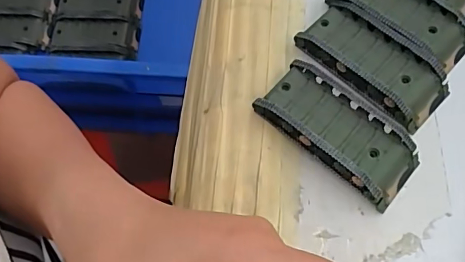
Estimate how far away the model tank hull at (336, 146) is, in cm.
27.3
